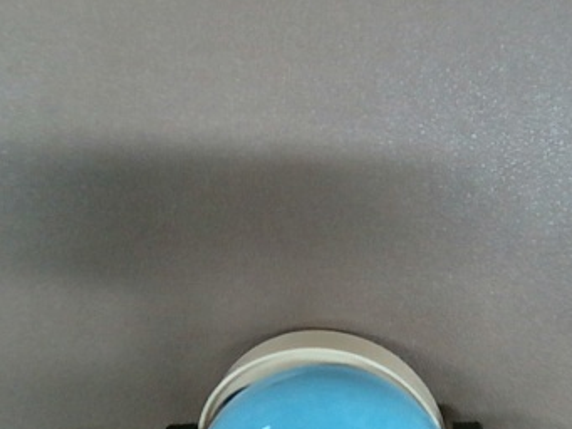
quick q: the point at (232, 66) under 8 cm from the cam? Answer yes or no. no
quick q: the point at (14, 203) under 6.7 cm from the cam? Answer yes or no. no
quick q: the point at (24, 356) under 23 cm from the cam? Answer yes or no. yes
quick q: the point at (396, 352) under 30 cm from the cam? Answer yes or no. yes
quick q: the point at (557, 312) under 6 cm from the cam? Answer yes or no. no
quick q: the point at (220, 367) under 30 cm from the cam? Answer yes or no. yes
